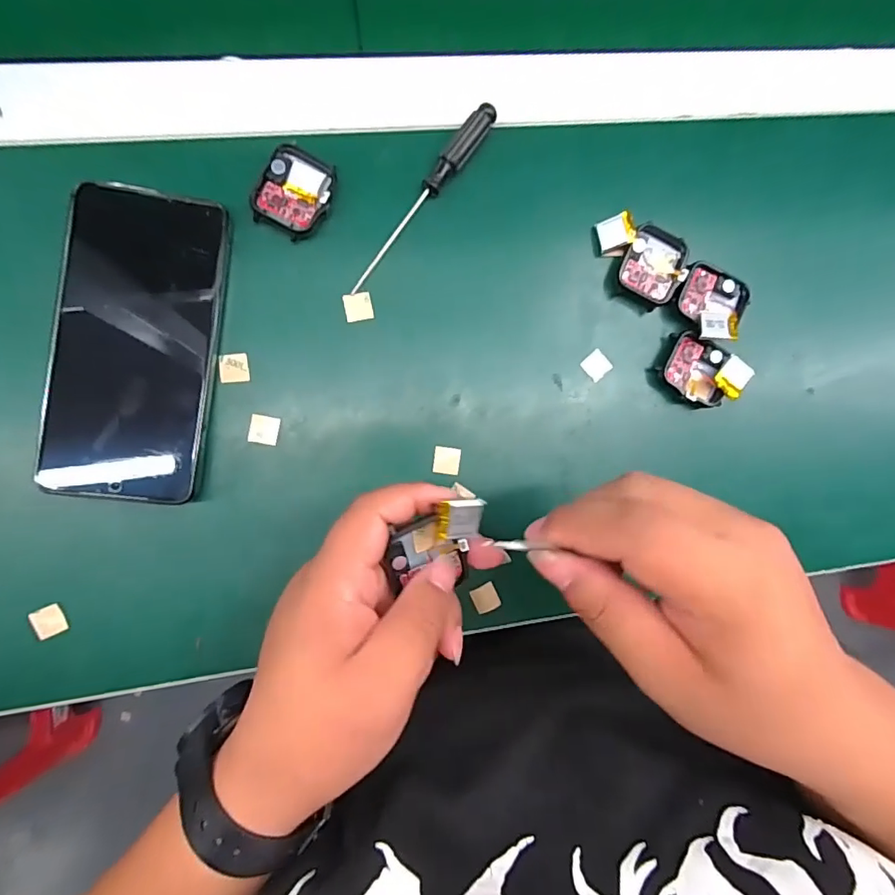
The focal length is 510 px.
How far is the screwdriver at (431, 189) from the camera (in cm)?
29.3
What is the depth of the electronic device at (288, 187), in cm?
28.5
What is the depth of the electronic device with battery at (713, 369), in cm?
31.7
